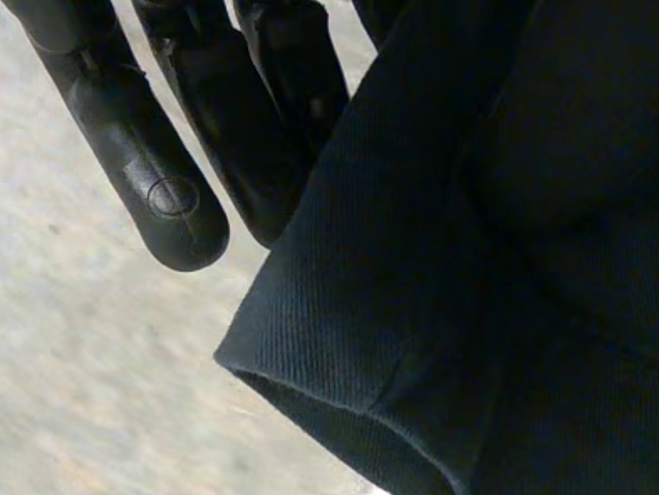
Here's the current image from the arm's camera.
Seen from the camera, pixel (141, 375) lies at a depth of 50 cm.
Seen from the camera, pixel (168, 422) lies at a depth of 50 cm.
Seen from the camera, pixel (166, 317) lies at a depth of 51 cm.
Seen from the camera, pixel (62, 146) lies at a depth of 52 cm.
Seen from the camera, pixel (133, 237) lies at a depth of 52 cm.
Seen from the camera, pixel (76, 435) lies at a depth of 49 cm.
